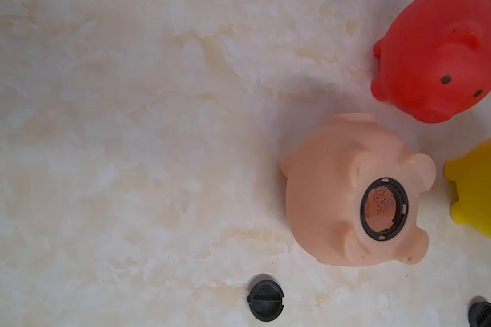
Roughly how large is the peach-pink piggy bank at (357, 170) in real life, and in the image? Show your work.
Actual size ≈ 11.2 cm
Edge pixels: (356, 113), (361, 266)
Size in the image = √((361 − 356)² + (266 − 113)²) = 153 px
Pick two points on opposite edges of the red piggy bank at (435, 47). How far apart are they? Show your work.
Actual size ≈ 11.1 cm
Edge pixels: (409, 5), (471, 106)
Size in the image = √((471 − 409)² + (106 − 5)²) = 119 px
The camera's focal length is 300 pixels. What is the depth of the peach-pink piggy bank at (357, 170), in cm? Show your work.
Distance = focal length × actual size ÷ size in the image = 300 × 11.2 ÷ 153 = 22.0 cm
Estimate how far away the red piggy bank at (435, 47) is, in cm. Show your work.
Distance = focal length × actual size ÷ size in the image = 300 × 11.1 ÷ 119 = 28.0 cm
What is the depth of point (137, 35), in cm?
28.6
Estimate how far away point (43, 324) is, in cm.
24.1
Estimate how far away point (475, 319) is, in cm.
33.9
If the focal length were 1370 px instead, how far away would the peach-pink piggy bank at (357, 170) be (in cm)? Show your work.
Distance = focal length × actual size ÷ size in the image = 1370 × 11.2 ÷ 153 = 100.3 cm
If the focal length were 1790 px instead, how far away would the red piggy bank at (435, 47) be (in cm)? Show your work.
Distance = focal length × actual size ÷ size in the image = 1790 × 11.1 ÷ 119 = 167.0 cm
